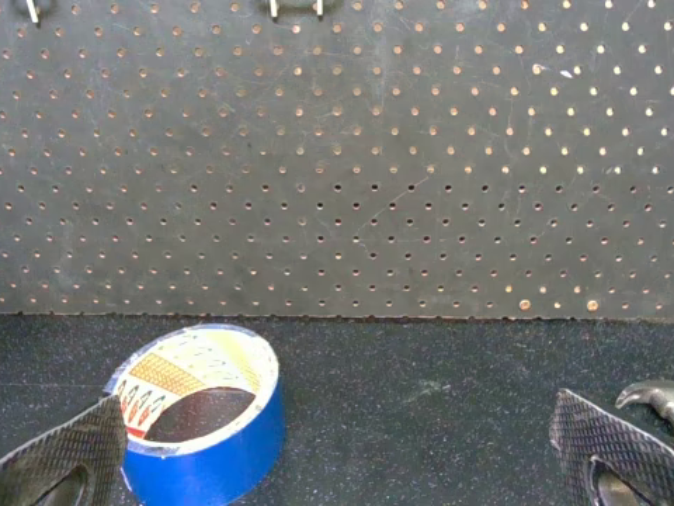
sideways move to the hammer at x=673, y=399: right 19.6 cm
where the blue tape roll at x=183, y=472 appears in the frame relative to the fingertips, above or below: below
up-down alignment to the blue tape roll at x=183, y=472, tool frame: down 11.4 cm
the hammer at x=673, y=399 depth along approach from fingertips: 12.9 cm
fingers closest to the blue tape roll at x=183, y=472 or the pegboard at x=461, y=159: the blue tape roll
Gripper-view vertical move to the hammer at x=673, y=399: down
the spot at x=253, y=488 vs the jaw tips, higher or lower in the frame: lower
